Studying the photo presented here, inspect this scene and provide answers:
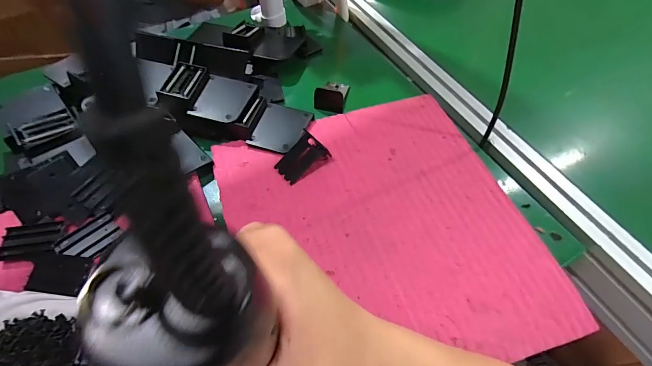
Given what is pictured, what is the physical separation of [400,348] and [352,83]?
40.5cm

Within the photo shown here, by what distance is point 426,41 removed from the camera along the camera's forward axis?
624 millimetres

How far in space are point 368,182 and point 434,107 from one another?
158 millimetres

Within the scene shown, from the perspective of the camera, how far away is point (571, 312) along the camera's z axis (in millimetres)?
320

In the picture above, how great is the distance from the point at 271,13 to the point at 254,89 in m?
0.202

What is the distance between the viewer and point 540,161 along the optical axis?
42.6 cm

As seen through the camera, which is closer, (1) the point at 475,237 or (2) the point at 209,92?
(1) the point at 475,237

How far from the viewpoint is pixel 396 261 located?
1.126ft

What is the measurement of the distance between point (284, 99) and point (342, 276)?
0.263 m

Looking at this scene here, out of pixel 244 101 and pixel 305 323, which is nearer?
pixel 305 323

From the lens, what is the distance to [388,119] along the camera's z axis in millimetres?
451

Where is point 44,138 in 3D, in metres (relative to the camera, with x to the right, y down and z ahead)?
(-0.326, -0.051, 0.405)

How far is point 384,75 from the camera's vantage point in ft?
1.707

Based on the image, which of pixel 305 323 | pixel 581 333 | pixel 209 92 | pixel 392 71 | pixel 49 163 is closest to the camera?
pixel 305 323

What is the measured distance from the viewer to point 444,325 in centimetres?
31.0

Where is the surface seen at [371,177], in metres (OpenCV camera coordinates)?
(0.052, -0.007, 0.399)

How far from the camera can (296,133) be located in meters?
0.426

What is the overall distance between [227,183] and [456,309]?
10.52 inches

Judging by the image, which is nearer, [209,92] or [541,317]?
[541,317]

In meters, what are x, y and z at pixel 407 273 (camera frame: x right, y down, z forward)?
(0.078, 0.087, 0.336)

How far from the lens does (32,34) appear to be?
111.1cm

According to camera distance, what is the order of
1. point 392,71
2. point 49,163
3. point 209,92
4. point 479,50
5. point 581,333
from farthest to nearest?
point 479,50 > point 392,71 > point 209,92 > point 49,163 > point 581,333

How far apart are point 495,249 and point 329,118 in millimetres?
244
